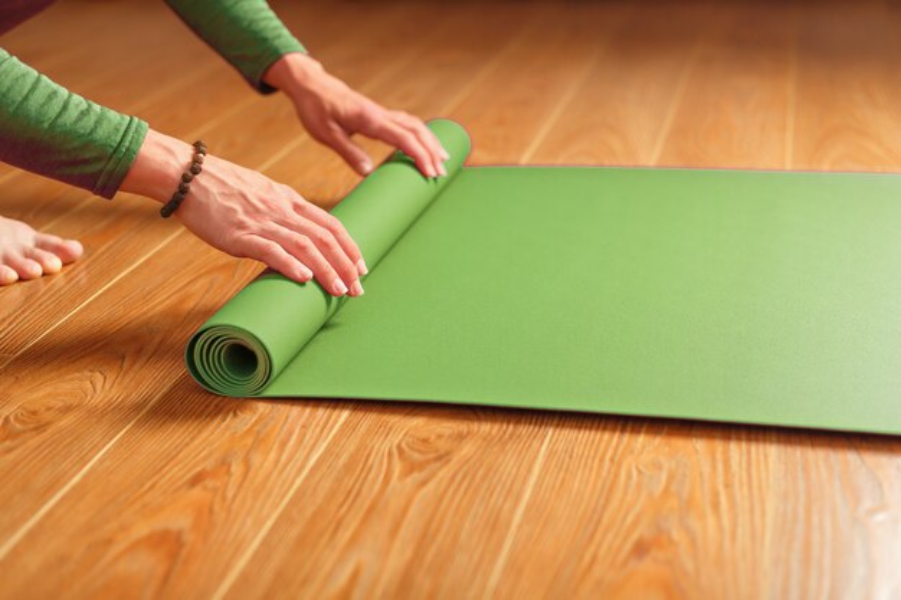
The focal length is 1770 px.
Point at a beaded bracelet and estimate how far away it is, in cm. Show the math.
Position in the image: (186, 180)
Opposite edges: (166, 217), (205, 144)
Apparent size = sqrt((205 - 166)^2 + (217 - 144)^2) = 83 px
Physical size: about 6.2 cm
Depth = focal length * physical size / apparent size = 1770 * 6.2 / 83 = 132.2 cm
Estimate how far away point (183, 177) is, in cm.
131.8
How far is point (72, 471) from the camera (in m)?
1.20
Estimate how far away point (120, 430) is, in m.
1.24
